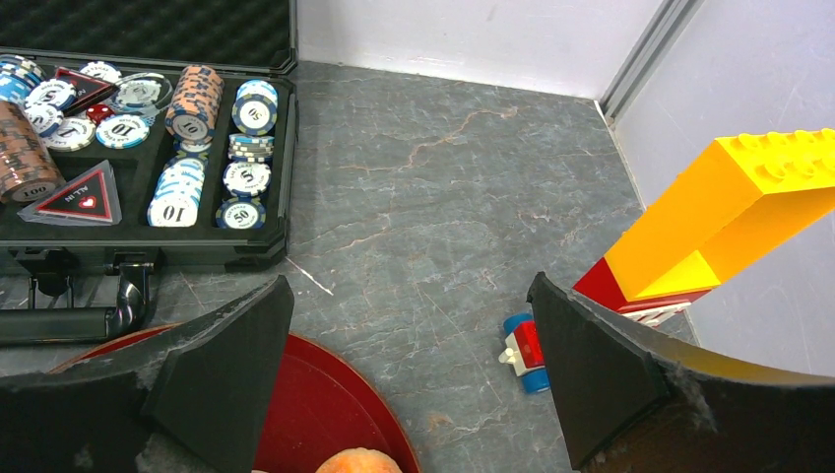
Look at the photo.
Question: teleop check: sideways distance from claw to the red-yellow block tower located at (752, 192)?
Answer: 136 mm to the right

Question: By how much should the gripper move forward to bring its tips level with the red-yellow block tower located at (752, 192)?
Answer: 39 mm

